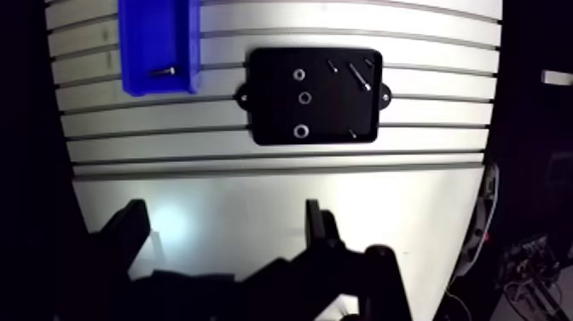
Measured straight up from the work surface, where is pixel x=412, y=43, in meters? It's 0.000 m up.
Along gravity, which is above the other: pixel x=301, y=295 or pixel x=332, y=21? Pixel x=301, y=295 is higher.
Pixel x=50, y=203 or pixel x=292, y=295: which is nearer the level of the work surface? It's pixel x=50, y=203.
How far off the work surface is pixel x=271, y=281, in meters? It's 0.424 m up.
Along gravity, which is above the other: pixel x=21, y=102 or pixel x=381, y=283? Pixel x=381, y=283 is higher.
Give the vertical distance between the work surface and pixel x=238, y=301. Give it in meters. Its height is 0.434 m.
